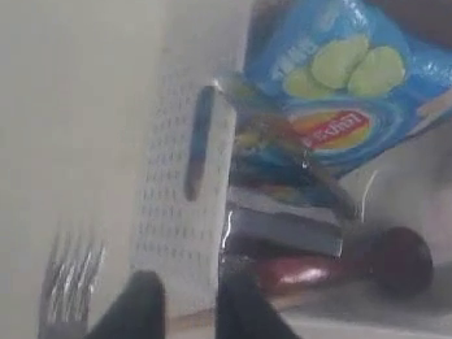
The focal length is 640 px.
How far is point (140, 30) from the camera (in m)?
0.360
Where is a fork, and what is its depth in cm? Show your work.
Location: (77, 253)
Opposite edges: (42, 295), (89, 306)
Span in the image = √((89 - 42)² + (306 - 295)²) = 48 px
Real span ≈ 2.5 cm
Distance = focal length · real span / span in the image = 640 · 2.5 / 48 = 33.3 cm
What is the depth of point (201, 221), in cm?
28.3
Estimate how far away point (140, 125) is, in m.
0.353
